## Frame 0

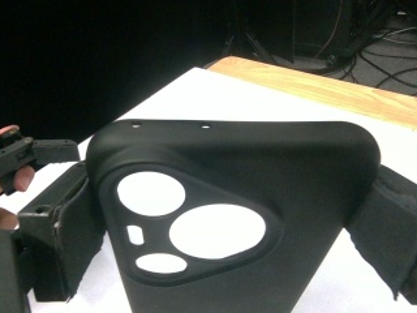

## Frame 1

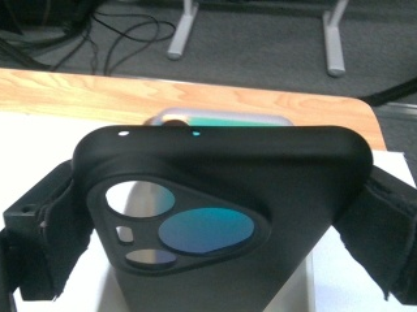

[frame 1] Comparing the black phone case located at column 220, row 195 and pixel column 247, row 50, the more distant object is pixel column 247, row 50.
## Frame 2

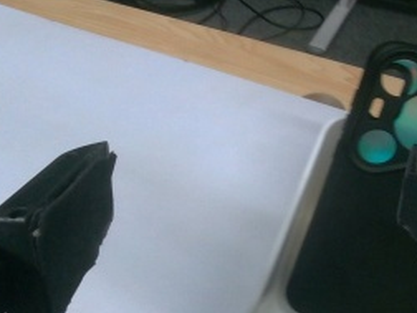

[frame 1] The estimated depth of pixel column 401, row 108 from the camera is 1257mm.
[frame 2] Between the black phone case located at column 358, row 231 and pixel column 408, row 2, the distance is 1812mm.
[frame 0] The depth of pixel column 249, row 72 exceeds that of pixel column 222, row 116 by 116mm.
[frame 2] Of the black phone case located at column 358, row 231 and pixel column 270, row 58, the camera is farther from pixel column 270, row 58.
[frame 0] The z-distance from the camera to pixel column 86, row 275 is 300mm.
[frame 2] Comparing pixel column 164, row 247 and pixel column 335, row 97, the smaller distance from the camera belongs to pixel column 164, row 247.
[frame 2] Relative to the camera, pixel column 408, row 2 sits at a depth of 1608mm.
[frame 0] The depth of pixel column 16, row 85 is 957mm.
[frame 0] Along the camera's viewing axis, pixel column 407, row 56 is 1543mm out.
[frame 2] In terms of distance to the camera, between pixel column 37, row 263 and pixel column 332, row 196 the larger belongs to pixel column 332, row 196.
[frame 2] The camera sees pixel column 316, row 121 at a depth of 330mm.
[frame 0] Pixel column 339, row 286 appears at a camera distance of 248mm.
